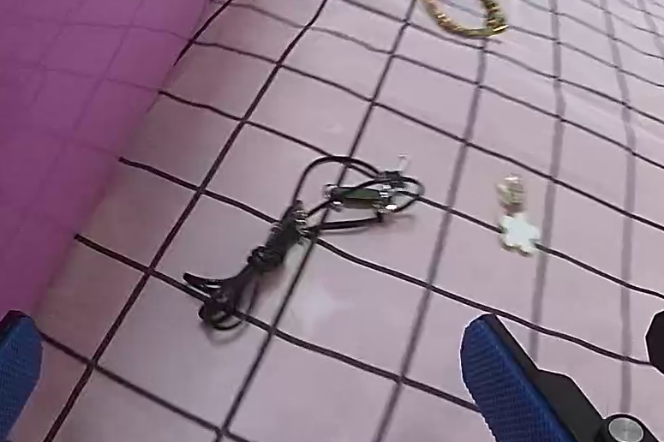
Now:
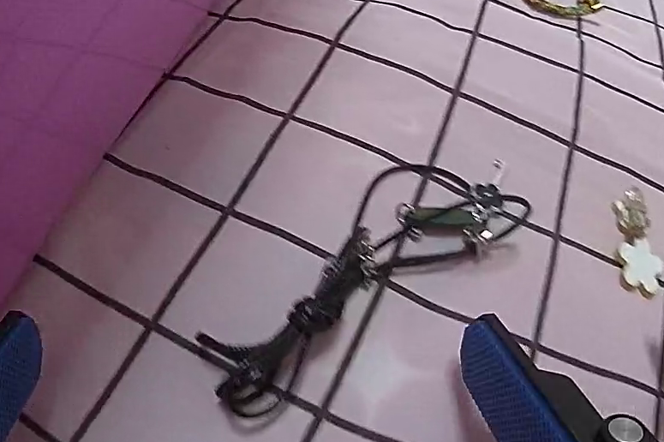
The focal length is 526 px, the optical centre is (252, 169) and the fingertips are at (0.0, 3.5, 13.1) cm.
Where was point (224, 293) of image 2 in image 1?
[200, 248]
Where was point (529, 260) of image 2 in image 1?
[426, 227]
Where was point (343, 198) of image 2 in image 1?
[284, 181]
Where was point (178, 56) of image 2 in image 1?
[164, 77]
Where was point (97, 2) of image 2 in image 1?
[111, 38]
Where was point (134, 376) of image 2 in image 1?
[125, 331]
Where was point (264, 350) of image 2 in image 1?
[231, 282]
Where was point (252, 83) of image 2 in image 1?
[216, 96]
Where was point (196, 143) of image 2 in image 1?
[175, 141]
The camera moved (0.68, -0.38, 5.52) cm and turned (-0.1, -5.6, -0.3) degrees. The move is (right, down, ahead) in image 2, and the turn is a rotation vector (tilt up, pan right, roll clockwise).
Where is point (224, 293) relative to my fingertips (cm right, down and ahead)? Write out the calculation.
Match in image 1: (200, 248)
Lens distortion: small
With the camera's turn undone = (200, 248) rotated by (0.1, 5.6, 0.3) degrees = (251, 247)
Shift in y = 247 − 293 = -46 px
Pixels from centre = 247 − 169 = 78 px
Depth = (focal length × move down − pixels from centre × move ahead) / shift = (526 × (-0.38) − 78 × 5.52) / (-46) = (-199.88 − 430.56) / (-46) = -630.44 / (-46) = 13.7 cm
Right of the camera = (x − centre x) × depth / focal length = (224 − 252) × 13.7 / 526 = -0.7 cm
Down from the camera = (y − centre y) × depth / focal length = (293 − 169) × 13.7 / 526 = 3.2 cm
Offset = (right, down, depth) − fingertips = (-0.7, 3.2, 13.7) − (0.0, 3.5, 13.1) = (-0.7, -0.3, 0.6) cm
Would the fingertips close on that exact spot? maybe
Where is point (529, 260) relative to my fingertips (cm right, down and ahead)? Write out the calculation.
Match in image 1: (426, 227)
Lens distortion: too large to triangulate
Estimated depth ≈ 13.6 cm
Right of the camera ≈ 8.0 cm
Down from the camera ≈ 2.7 cm
Offset = (right, down, depth) − fingertips = (8.0, 2.7, 13.6) − (0.0, 3.5, 13.1) = (8.0, -0.8, 0.5) cm
Would the fingertips close on that exact spot? no
